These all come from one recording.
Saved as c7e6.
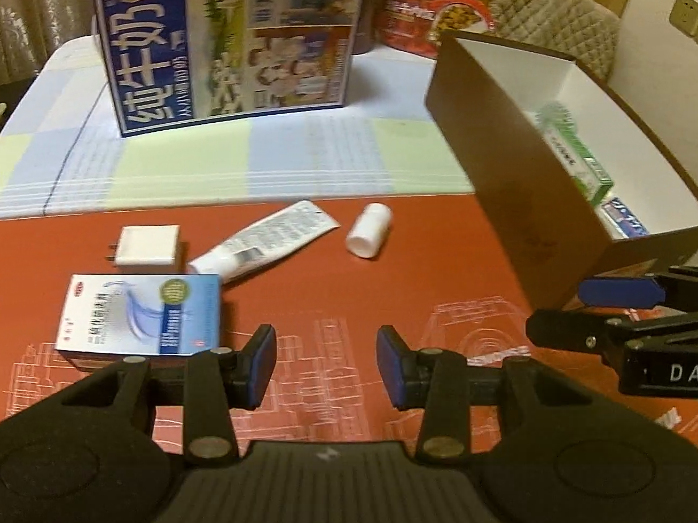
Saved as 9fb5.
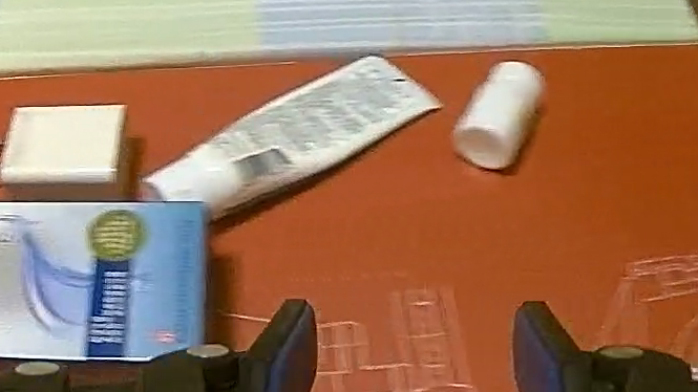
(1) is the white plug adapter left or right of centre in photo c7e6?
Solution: Left
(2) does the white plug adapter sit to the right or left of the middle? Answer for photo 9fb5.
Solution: Left
